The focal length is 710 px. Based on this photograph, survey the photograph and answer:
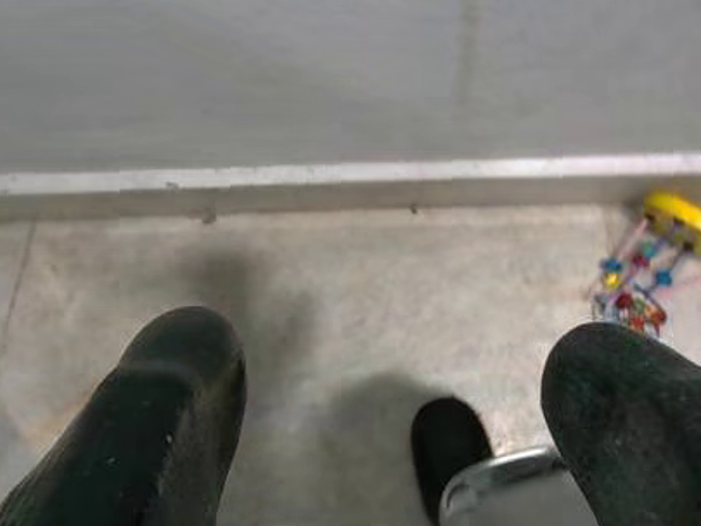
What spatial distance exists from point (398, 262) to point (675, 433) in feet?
1.995

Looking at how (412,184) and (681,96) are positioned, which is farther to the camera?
(412,184)

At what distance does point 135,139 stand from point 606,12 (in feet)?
1.123

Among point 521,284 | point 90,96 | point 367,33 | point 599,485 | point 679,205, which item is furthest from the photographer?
point 521,284

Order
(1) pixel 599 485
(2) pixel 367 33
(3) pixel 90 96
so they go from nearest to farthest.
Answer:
1. (1) pixel 599 485
2. (2) pixel 367 33
3. (3) pixel 90 96

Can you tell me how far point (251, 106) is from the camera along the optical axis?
478 mm

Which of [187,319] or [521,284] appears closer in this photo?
[187,319]

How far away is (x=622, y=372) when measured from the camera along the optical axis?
82mm

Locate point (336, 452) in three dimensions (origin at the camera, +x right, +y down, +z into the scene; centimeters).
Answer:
(-1.3, 17.5, 64.5)

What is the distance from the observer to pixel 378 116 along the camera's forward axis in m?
0.498

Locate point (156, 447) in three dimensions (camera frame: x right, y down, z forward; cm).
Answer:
(-1.8, 1.8, 6.6)

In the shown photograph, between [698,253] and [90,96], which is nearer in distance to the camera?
[90,96]

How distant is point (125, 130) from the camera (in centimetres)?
51.8

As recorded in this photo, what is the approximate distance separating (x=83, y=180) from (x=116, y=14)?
279mm

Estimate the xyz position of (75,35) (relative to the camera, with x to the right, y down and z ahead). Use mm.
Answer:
(-152, -125, 390)

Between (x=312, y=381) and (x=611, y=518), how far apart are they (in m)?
0.587

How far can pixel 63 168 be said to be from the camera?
0.605 m

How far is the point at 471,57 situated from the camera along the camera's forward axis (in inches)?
16.52

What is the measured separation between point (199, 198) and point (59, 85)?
20.7 cm

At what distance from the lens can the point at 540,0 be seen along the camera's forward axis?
36.4 centimetres

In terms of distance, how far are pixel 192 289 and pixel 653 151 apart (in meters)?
0.430

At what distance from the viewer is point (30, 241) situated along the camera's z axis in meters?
0.710

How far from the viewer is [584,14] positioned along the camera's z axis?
377mm
